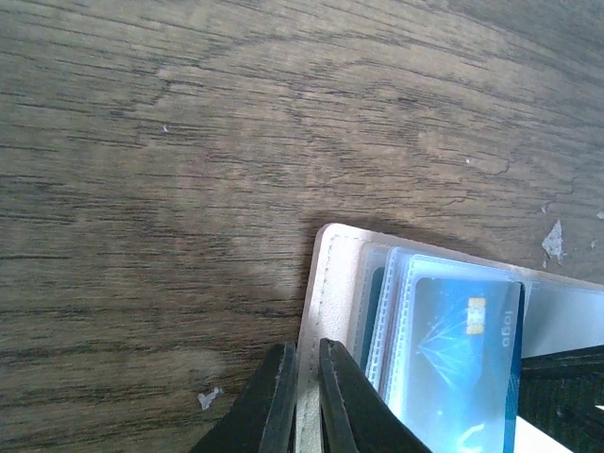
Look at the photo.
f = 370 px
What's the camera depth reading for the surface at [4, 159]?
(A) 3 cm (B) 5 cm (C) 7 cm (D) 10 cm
(C)
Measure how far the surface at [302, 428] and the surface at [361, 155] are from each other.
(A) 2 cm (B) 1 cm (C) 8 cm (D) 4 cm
(C)
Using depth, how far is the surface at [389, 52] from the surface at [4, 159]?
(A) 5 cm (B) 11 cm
(B)
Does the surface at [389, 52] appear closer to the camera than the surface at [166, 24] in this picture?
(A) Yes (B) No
(B)
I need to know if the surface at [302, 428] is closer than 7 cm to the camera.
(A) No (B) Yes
(A)
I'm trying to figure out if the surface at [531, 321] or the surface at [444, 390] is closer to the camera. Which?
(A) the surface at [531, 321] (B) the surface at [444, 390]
(B)
